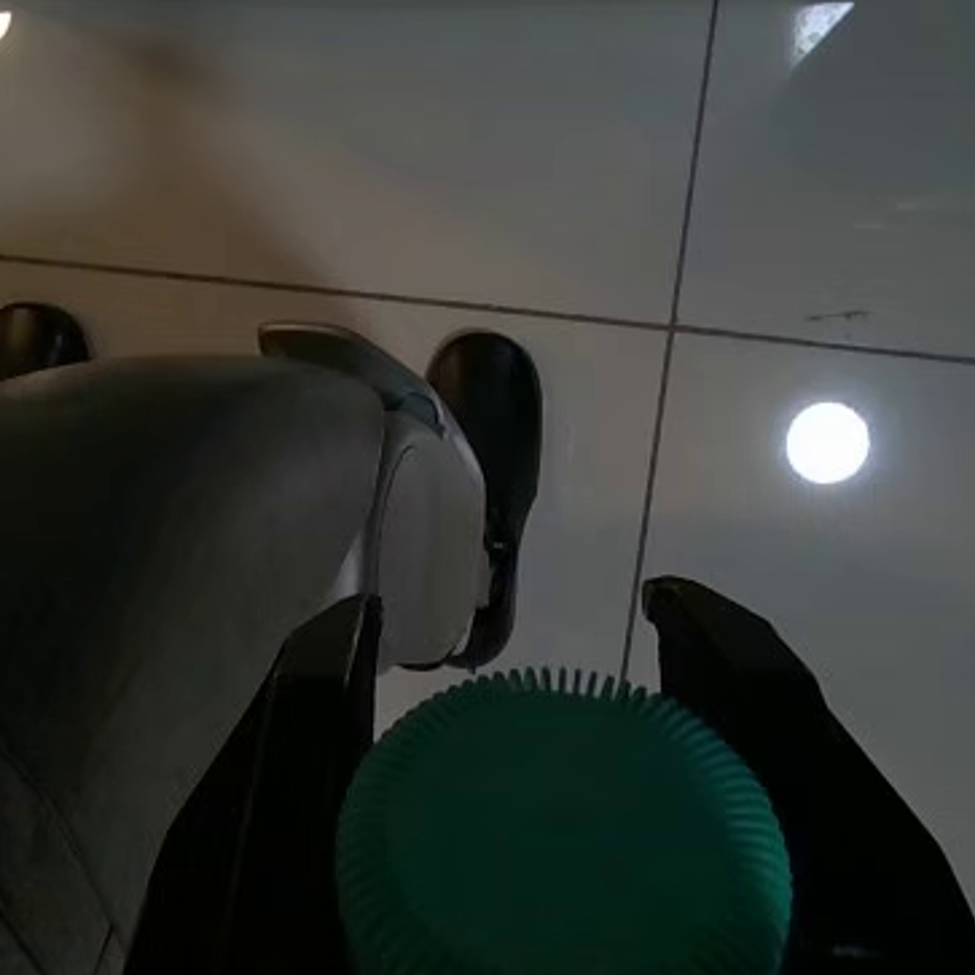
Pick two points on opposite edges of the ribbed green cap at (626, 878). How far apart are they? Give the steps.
True size ~ 3.0 cm
Endpoints: (337, 878), (791, 878)
Size in the image = 791 - 337 = 454 px
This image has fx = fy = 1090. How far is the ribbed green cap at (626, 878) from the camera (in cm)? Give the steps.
Distance = focal length * true size / size in the image = 1090 * 3.0 / 454 = 7.2 cm
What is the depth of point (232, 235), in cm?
62.2
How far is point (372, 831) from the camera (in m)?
0.073
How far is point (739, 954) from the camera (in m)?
0.067
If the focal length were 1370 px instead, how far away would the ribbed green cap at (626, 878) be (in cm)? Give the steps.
Distance = focal length * true size / size in the image = 1370 * 3.0 / 454 = 9.1 cm
